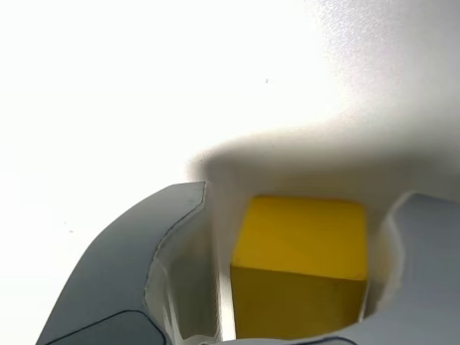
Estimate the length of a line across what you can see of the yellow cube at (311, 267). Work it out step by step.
True size ≈ 3.9 cm
Edges: (231, 267), (366, 267)
Size in the image = 366 - 231 = 135 px
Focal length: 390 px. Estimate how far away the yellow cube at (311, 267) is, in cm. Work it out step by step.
Depth = focal length · true size / size in the image = 390 · 3.9 / 135 = 11.3 cm
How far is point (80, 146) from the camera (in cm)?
15.7
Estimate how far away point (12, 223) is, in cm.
19.9
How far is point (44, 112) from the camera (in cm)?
15.1
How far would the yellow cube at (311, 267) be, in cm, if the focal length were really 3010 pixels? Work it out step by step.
Depth = focal length · true size / size in the image = 3010 · 3.9 / 135 = 87.0 cm
